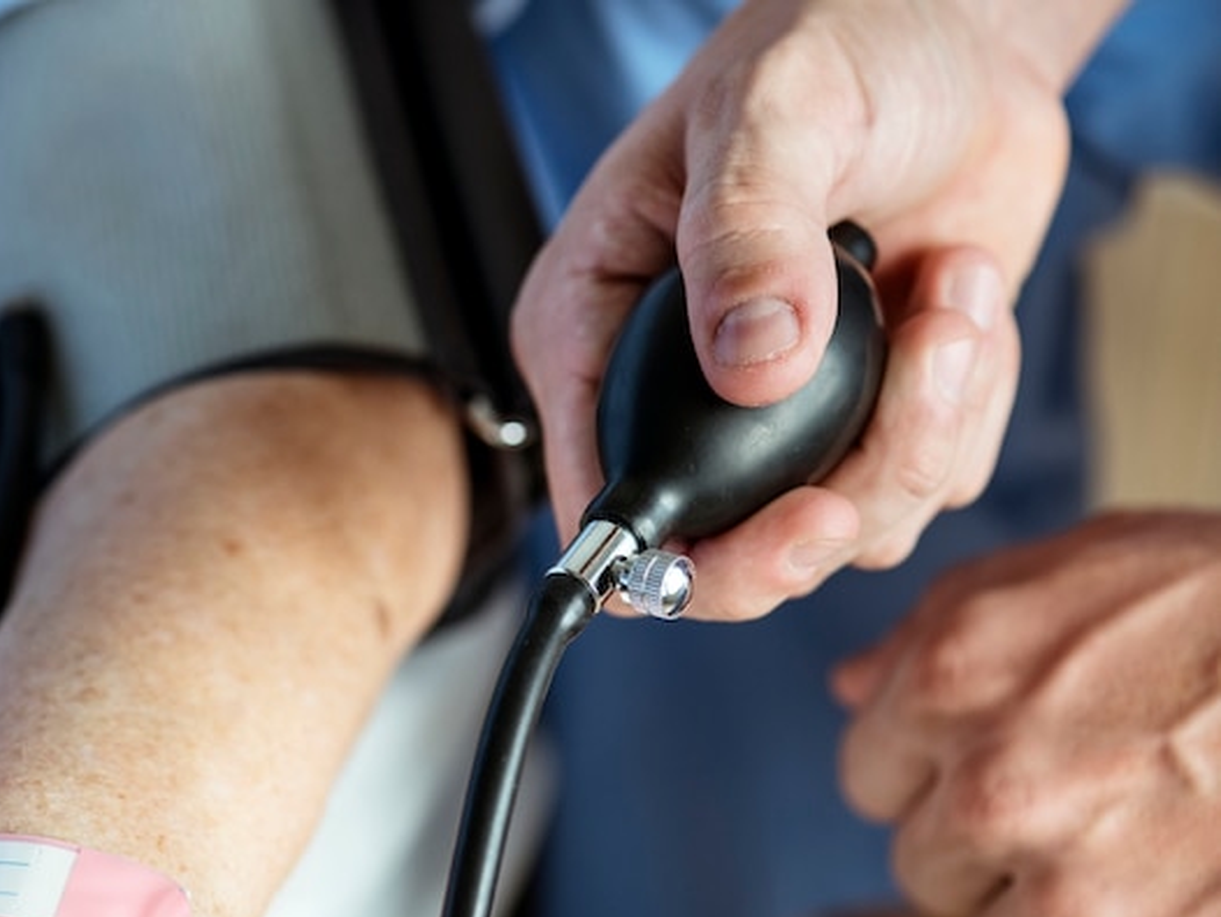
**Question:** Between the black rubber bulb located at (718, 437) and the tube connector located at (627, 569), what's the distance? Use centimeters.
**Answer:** The straight-line distance between the black rubber bulb located at (718, 437) and the tube connector located at (627, 569) is 3.7 centimeters.

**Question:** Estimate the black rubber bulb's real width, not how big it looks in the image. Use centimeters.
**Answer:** A gripper closing on the black rubber bulb needs an opening of about 5.0 centimeters.

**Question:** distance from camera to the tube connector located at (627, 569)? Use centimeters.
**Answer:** The tube connector located at (627, 569) is at a depth of 49.4 centimeters.

